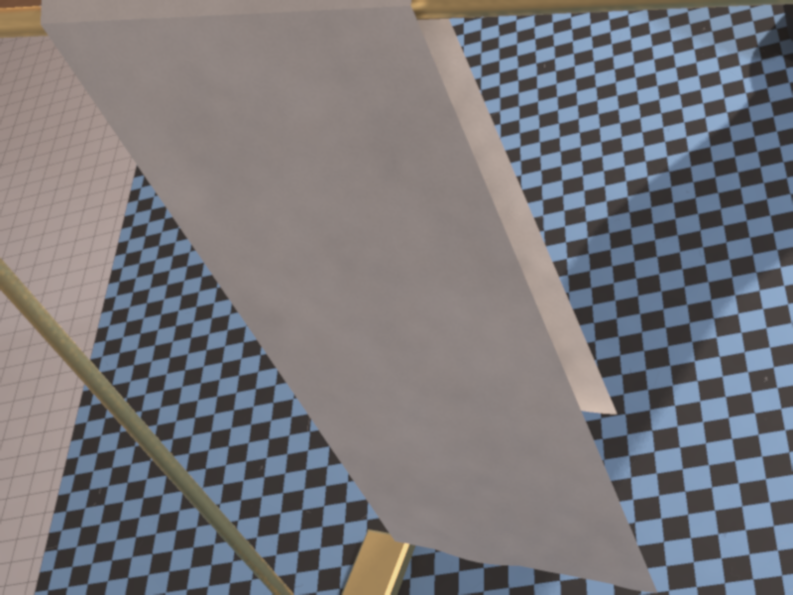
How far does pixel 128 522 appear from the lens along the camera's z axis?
2.865 feet

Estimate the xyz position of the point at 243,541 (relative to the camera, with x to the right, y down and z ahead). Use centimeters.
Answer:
(-7.5, 11.9, 64.4)

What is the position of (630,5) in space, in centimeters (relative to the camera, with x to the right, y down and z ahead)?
(5.0, -6.2, 28.0)

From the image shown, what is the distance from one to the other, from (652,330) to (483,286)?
464 mm

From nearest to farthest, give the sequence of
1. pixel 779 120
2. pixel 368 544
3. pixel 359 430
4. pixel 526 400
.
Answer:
1. pixel 526 400
2. pixel 359 430
3. pixel 368 544
4. pixel 779 120

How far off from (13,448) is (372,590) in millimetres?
1396

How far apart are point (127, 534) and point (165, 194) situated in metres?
0.514

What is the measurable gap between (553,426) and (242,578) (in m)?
0.433

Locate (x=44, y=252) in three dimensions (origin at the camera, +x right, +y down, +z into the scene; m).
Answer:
(-0.617, -0.079, 2.317)

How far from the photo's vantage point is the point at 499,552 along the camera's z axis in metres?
0.516

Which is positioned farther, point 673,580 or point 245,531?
point 245,531

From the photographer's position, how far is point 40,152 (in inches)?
99.24

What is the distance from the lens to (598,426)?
79.0 cm

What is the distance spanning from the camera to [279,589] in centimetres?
67.5

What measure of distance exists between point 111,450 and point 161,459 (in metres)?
0.348

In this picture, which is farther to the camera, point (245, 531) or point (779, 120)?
point (779, 120)

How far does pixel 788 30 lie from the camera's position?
0.931 metres

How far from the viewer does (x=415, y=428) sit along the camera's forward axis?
1.507 ft

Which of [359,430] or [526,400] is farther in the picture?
[359,430]

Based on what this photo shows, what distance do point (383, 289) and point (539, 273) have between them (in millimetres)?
47

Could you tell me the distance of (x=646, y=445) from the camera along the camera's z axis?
2.524 ft

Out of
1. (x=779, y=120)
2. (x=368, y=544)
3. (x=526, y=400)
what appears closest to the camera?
(x=526, y=400)

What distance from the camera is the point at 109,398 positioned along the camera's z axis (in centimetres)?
55.3
